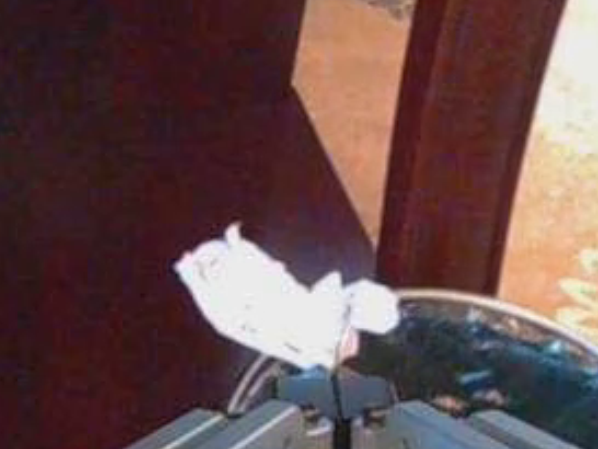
(1) Depth of the point at (128,382) from the viewer (metres)?
Solution: 0.57 m
(2) Depth of the point at (358,228) from the viewer (metres)?
Solution: 0.72 m
(3) Depth of the point at (239,200) from the viewer (metres)?
Solution: 0.72 m
(4) Depth of the point at (108,257) from the viewer (metres)?
Solution: 0.65 m
(5) Depth of the point at (88,128) from the viewer (metres)?
Solution: 0.75 m
